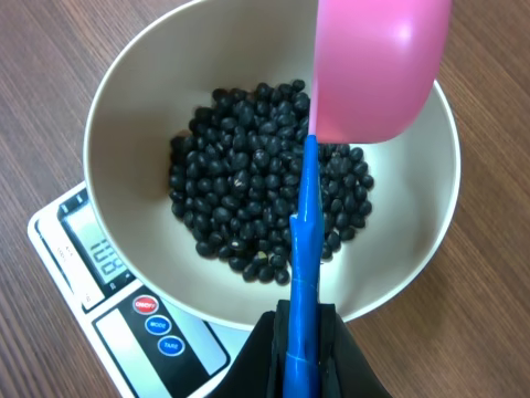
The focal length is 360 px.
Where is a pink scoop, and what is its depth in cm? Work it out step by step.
Position in the image: (379, 45)
Endpoints: (315, 71), (437, 71)
Size in the image = 437 - 315 = 122 px
Real size: about 3.9 cm
Distance = focal length * real size / size in the image = 360 * 3.9 / 122 = 11.5 cm
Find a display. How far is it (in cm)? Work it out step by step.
Position in the image: (109, 266)
Endpoints: (76, 211), (115, 277)
Size in the image = sqrt((115 - 76)^2 + (277 - 211)^2) = 77 px
Real size: about 4.9 cm
Distance = focal length * real size / size in the image = 360 * 4.9 / 77 = 22.9 cm
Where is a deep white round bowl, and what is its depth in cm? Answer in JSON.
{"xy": [222, 43], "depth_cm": 19.9}
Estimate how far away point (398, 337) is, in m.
0.240
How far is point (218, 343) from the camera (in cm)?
20.7
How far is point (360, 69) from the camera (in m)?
0.111
